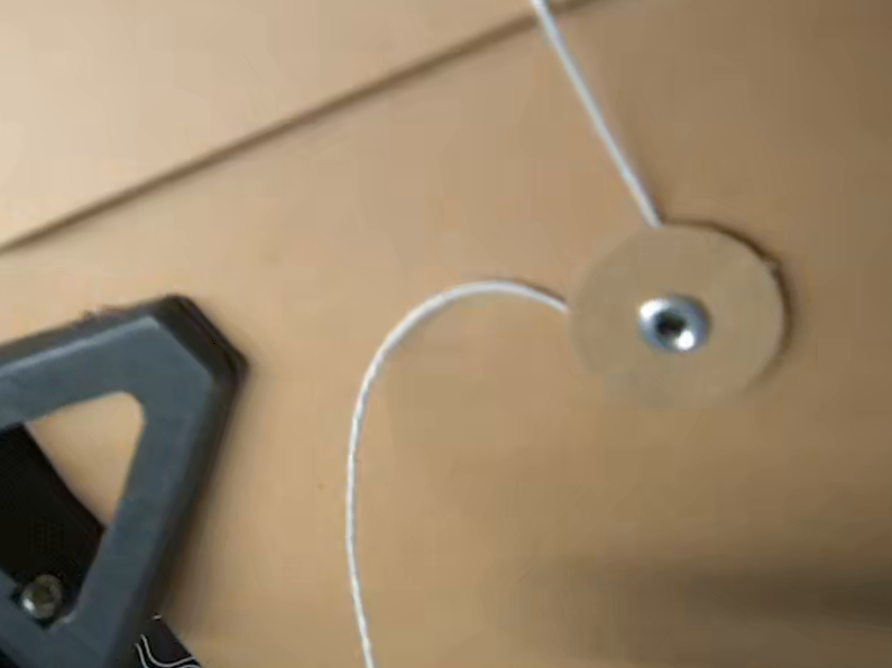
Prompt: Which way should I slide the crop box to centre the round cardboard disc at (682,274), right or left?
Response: right

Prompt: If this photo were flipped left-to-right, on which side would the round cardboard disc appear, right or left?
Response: left

